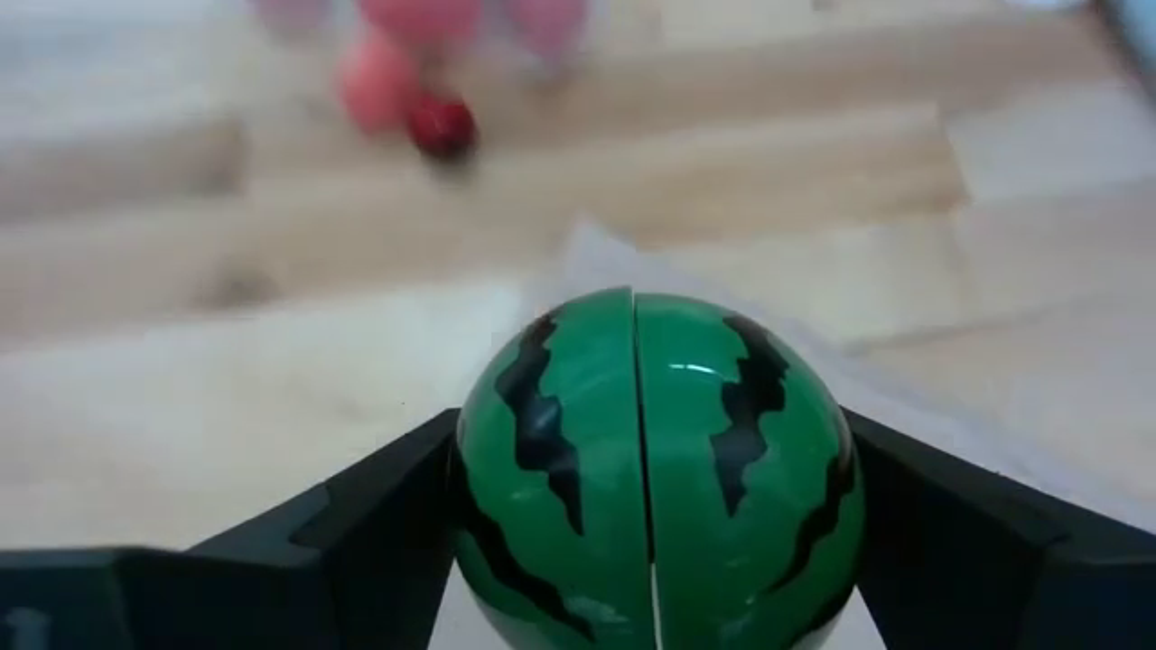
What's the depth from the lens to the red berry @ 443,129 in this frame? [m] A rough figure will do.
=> Roughly 0.19 m.
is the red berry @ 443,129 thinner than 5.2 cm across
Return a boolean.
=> True
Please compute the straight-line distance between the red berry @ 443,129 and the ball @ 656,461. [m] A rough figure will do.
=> It's about 0.16 m.
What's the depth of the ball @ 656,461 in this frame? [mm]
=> Around 67 mm.
